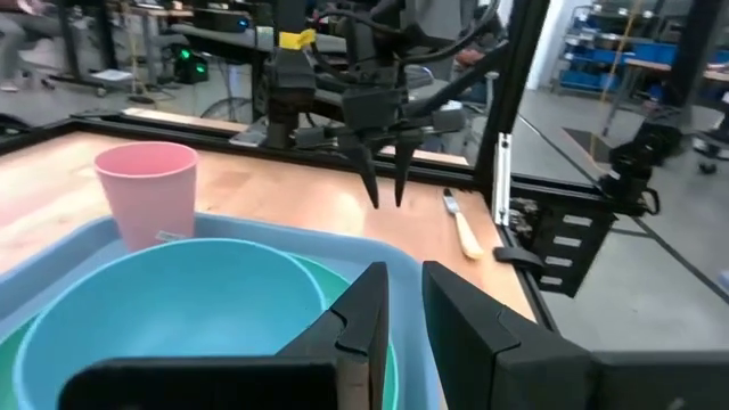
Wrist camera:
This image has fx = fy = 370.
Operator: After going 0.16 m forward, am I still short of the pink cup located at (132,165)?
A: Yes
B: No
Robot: A
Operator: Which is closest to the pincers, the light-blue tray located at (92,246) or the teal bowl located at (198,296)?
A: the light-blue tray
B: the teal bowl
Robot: B
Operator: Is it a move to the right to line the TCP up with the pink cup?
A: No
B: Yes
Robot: A
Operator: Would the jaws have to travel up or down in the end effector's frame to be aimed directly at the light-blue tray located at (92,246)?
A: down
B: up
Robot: A
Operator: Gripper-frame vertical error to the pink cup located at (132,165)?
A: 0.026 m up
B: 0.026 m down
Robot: B
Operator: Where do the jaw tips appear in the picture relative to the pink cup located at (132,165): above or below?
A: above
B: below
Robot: B
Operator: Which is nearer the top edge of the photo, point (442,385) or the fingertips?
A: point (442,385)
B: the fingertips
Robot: B
